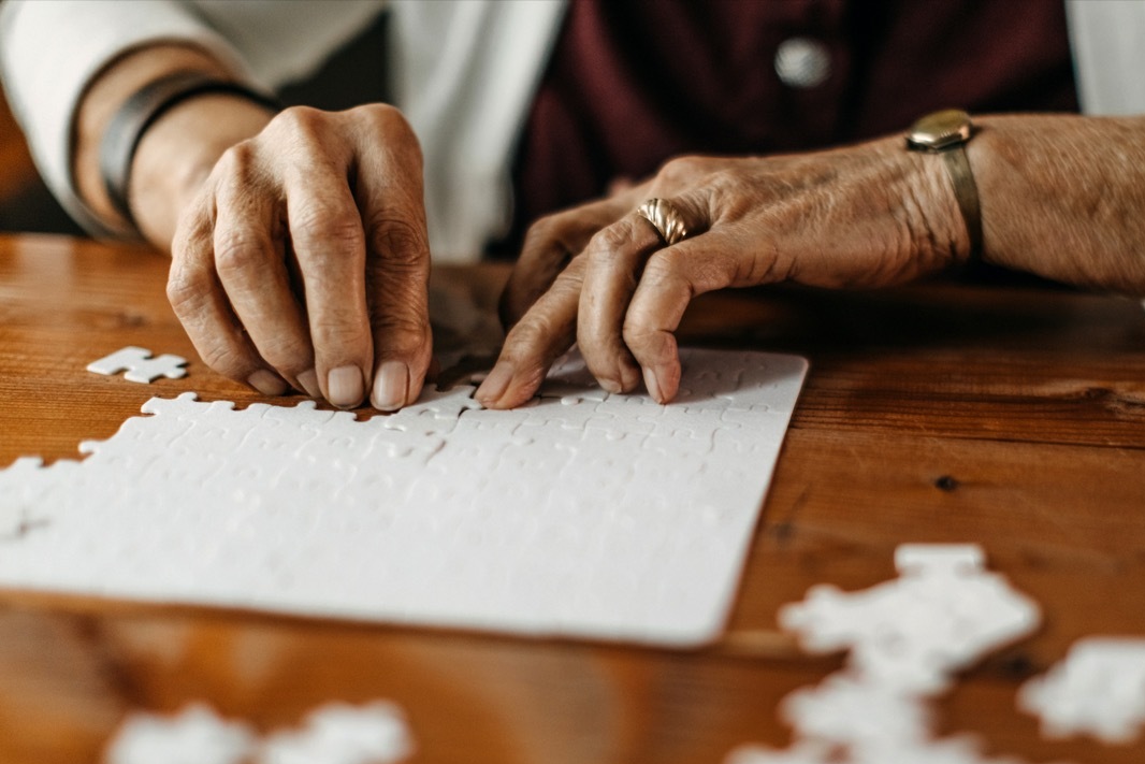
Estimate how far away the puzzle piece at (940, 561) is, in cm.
73.9
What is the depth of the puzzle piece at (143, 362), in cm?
86.1
